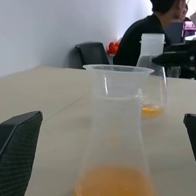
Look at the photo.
> I'm wondering how far point (179, 0) is from point (20, 137). Report lengths in inches.
Approximately 44.5 inches.
> Quick one: depth of point (66, 108)? Report lengths in inches.
Approximately 19.2 inches.
> Which has the larger depth value, point (24, 133) or point (179, 0)?
Point (179, 0).
> How far off is point (20, 137) from whoever took this picture? Report lengths in inches.
Approximately 2.9 inches.
> distance point (66, 108) and point (5, 148)
Report lengths in inches.
Approximately 16.8 inches.
> What depth does the camera see point (67, 104) at? Report lengths in inches.
Approximately 20.1 inches.
